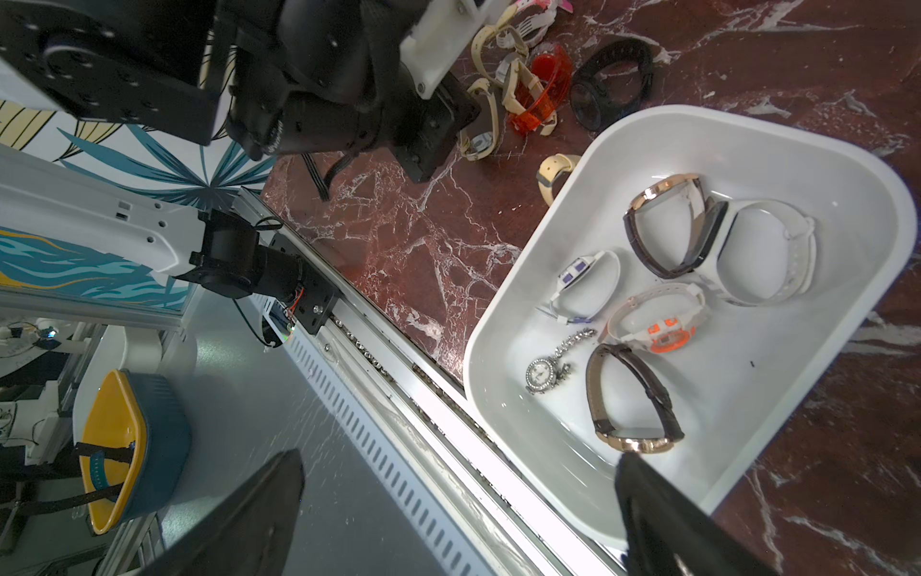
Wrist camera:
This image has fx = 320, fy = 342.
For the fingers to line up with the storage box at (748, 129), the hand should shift 0.173 meters right.
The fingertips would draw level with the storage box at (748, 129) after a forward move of 0.147 meters.
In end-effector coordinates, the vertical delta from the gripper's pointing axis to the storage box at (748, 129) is 0.078 meters up.
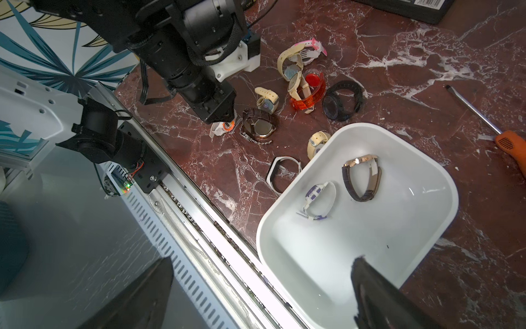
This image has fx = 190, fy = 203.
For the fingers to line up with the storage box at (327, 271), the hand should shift 0.105 meters right.
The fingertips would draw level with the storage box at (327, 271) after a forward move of 0.122 meters.
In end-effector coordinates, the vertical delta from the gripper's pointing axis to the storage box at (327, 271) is 0.178 meters down.
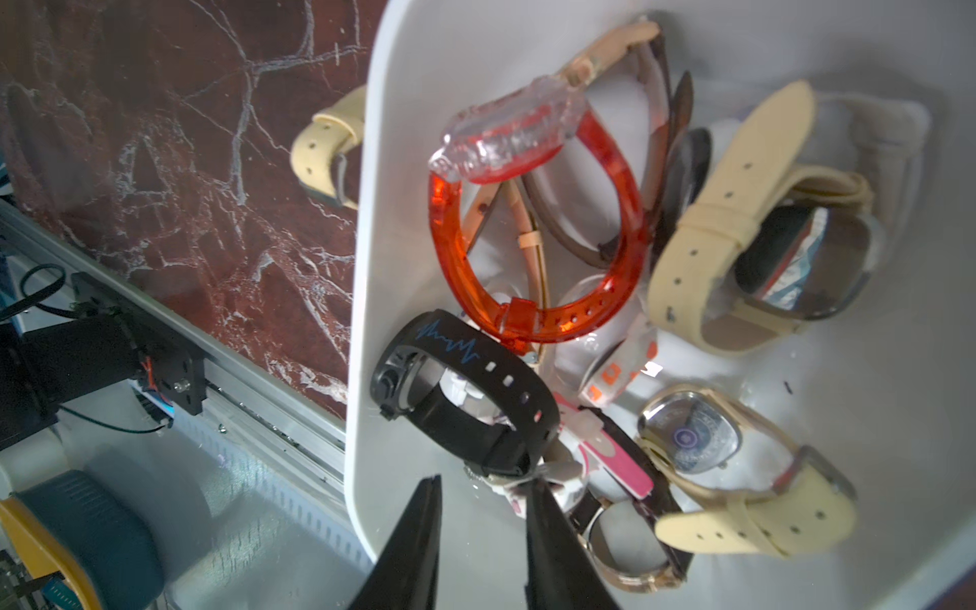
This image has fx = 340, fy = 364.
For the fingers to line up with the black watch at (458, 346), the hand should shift 0.008 meters left.
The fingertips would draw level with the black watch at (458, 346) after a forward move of 0.038 meters.
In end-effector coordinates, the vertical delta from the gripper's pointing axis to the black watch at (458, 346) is 0.020 meters up.
